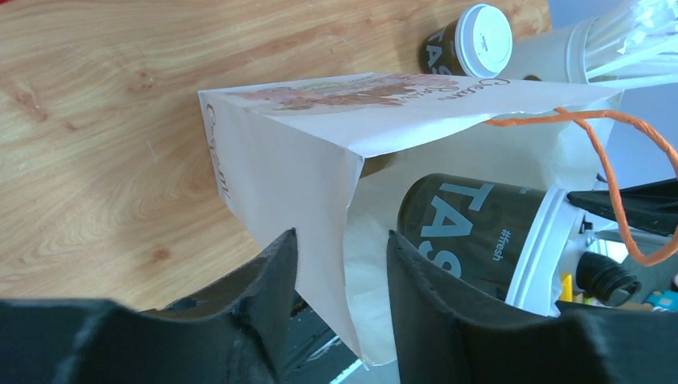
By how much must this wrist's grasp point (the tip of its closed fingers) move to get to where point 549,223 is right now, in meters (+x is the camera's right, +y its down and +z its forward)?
(0.111, -0.002, 0.035)

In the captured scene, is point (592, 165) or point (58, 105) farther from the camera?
point (58, 105)

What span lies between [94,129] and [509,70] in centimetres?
54.0

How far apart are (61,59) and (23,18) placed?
0.04m

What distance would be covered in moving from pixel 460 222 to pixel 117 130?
12.38 inches

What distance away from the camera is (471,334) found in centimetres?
4.8

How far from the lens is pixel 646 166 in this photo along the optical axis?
68.6 cm

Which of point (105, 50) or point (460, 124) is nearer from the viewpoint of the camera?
point (460, 124)

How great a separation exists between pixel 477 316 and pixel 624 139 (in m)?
0.84

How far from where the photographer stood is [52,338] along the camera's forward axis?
3.2cm

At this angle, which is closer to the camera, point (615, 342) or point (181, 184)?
point (615, 342)

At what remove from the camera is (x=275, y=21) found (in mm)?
387

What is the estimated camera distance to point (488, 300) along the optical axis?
79 millimetres

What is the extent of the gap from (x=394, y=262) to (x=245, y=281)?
5.0cm

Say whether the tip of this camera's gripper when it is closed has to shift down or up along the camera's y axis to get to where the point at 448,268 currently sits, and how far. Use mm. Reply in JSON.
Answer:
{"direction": "down", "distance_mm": 28}

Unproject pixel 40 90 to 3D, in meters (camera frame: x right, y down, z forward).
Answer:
(-0.260, -0.090, 0.291)

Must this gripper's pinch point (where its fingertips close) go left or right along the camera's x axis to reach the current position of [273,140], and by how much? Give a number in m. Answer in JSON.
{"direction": "left", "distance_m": 0.033}

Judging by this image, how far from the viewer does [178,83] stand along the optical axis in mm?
344

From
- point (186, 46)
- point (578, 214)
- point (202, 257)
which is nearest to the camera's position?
point (578, 214)

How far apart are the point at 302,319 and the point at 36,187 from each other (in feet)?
1.00

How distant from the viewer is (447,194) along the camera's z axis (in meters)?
0.23

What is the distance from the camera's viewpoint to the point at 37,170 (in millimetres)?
296

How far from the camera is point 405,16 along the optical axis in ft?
1.56

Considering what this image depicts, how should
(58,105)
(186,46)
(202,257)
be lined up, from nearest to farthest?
1. (58,105)
2. (186,46)
3. (202,257)

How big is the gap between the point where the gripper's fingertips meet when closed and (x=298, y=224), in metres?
0.03

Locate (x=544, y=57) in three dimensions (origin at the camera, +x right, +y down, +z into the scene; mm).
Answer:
(277, -193, 477)

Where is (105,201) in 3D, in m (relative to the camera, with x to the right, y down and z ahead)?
(-0.225, 0.006, 0.322)
